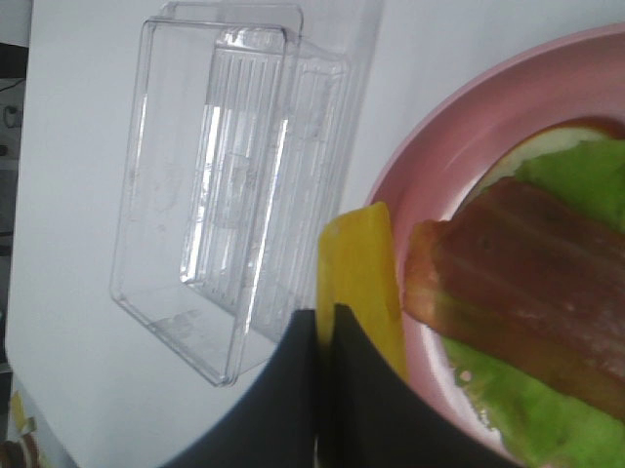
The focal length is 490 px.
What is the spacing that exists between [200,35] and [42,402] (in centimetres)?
46.8

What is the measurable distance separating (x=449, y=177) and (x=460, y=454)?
0.160 meters

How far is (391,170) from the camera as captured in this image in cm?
20.7

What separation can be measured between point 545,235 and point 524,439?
0.242 ft

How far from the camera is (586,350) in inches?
6.36

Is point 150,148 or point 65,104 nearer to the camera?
point 150,148

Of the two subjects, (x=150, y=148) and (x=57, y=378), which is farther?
(x=57, y=378)

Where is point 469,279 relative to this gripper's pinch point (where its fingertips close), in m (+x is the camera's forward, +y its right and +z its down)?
(0.064, 0.059, -0.007)

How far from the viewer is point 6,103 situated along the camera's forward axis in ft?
9.074

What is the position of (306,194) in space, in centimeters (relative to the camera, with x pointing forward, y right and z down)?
(28.1, -0.4, -1.3)

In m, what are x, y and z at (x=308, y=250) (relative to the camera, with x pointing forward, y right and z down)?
(0.282, -0.002, 0.020)

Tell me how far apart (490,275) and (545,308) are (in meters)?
0.021

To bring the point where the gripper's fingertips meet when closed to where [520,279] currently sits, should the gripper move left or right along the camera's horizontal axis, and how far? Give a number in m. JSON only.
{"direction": "right", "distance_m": 0.073}

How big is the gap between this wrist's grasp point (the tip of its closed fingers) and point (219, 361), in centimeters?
17.0

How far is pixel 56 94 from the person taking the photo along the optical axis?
517mm

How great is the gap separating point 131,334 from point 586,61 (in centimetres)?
38.8

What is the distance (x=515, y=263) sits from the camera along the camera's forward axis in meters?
0.175

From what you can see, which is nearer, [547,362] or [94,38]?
[547,362]

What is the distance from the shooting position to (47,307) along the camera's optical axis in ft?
1.804

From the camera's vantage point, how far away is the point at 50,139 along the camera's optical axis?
1.740ft

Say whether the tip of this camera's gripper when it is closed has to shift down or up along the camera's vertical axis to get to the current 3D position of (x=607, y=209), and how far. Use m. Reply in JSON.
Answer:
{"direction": "up", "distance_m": 0.034}

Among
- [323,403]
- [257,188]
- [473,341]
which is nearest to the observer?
[323,403]

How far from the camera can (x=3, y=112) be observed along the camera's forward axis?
280.0 cm

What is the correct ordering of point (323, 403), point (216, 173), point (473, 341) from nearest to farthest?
1. point (323, 403)
2. point (473, 341)
3. point (216, 173)

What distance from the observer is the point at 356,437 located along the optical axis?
0.068 metres

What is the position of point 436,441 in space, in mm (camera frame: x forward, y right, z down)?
(65, 16, 30)

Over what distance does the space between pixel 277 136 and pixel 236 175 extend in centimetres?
9.2
